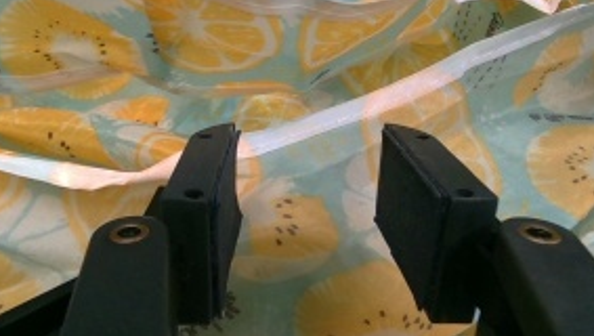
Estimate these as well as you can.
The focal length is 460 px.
For this image, determine the depth of point (425, 57). Answer in centimeters. Round it. Number only.
17
From the camera, how far is point (546, 274)? Answer in centimeters. Round it. Number only.
6
Between point (387, 40) and point (3, 1), which is at greater depth?
point (387, 40)
Which one is more distant from the lens: point (234, 143) or point (250, 72)?
point (250, 72)
Can you estimate how far point (387, 40) is from point (250, 72)? Answer in centimeters. Round it. Number only.
5
